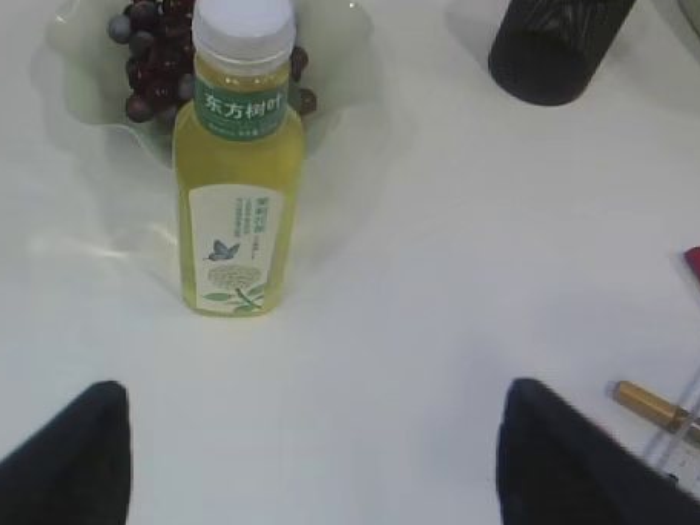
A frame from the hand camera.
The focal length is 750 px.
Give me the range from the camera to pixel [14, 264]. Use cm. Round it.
Around 44 cm.
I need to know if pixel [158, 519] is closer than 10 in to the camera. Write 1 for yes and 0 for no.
0
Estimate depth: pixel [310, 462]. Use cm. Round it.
Around 40 cm.
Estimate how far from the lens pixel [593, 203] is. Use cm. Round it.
Around 54 cm.
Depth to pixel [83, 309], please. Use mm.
Around 432 mm.
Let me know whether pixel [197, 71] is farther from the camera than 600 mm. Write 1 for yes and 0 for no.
0
